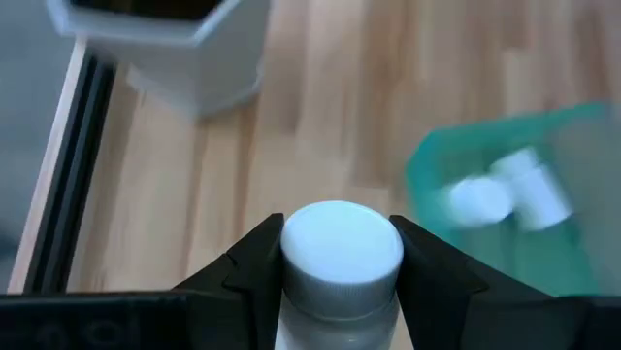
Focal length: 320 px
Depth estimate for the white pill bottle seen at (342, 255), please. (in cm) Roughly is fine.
9

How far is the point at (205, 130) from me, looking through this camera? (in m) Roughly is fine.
0.30

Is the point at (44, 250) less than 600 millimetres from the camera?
yes

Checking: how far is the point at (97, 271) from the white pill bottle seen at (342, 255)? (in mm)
267

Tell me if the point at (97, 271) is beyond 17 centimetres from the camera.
yes

